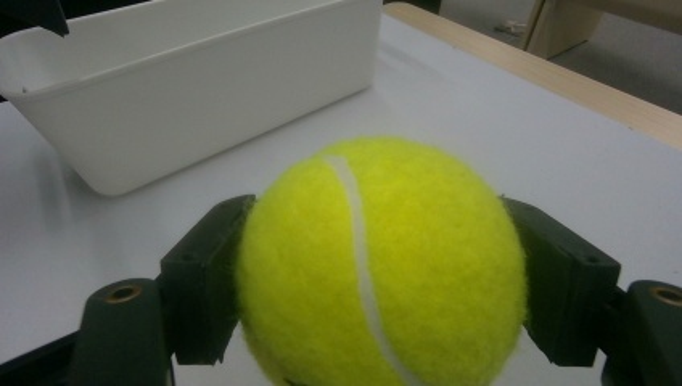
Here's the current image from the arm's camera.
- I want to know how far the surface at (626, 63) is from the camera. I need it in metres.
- Roughly 1.723 m
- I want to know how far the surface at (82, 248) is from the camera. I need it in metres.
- Roughly 0.231 m
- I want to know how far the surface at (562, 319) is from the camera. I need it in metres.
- Roughly 0.069 m
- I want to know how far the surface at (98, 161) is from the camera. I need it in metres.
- Roughly 0.232 m
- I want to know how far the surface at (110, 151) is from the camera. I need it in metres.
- Roughly 0.232 m
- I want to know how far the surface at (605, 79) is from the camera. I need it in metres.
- Roughly 1.635 m
